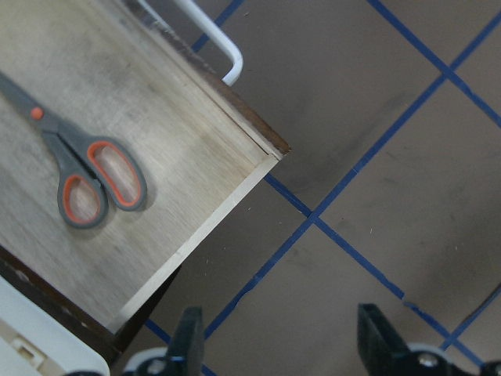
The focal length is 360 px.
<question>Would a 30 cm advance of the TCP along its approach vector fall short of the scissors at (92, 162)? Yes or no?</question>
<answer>No</answer>
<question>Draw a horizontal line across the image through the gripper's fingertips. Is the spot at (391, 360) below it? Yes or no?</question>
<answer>Yes</answer>
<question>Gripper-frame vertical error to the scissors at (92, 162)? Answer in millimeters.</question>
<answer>up 65</answer>
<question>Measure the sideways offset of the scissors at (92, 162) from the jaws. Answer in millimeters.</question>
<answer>left 152</answer>
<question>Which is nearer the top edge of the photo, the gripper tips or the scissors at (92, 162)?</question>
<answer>The scissors at (92, 162)</answer>
